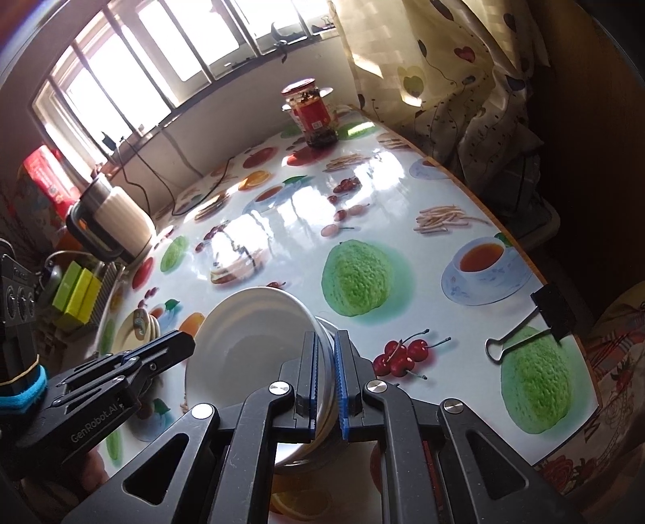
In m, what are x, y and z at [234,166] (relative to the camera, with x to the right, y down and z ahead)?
(-0.226, -0.275, 0.566)

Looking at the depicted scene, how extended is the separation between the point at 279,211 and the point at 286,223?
3.7 cm

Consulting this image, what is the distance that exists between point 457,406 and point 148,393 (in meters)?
0.378

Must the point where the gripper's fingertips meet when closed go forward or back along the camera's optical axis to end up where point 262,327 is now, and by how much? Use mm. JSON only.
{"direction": "forward", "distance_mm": 25}

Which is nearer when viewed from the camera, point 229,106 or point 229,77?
point 229,77

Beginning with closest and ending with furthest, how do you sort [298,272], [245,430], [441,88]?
1. [245,430]
2. [298,272]
3. [441,88]

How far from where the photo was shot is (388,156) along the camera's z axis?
33.6 cm

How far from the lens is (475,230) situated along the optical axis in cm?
21.7

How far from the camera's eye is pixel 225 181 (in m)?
0.522

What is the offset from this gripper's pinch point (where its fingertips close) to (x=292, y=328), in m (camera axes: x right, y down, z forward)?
(-0.019, -0.003, 0.018)

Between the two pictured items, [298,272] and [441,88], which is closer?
[298,272]

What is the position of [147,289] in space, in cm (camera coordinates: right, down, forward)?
(-34.5, 3.1, 40.2)

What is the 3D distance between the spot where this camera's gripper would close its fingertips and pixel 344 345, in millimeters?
26

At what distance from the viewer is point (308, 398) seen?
0.244ft

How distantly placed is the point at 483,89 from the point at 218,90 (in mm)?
646

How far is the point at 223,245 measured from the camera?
0.366 meters

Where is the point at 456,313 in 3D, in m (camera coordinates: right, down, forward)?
(0.113, 0.034, 0.185)

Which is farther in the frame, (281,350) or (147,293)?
(147,293)

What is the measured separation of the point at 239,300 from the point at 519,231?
2.288 feet

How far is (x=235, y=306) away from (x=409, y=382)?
0.141m

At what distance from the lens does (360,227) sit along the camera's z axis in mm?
279

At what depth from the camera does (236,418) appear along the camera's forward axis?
66 millimetres

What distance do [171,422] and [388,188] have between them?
0.406m

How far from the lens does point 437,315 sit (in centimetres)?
19.1

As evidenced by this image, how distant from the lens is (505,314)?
0.165 meters

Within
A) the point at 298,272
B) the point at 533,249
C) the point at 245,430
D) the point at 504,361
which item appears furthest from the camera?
the point at 533,249

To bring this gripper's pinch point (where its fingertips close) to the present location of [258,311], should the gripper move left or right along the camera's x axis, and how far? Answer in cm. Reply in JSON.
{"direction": "left", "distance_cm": 4.1}
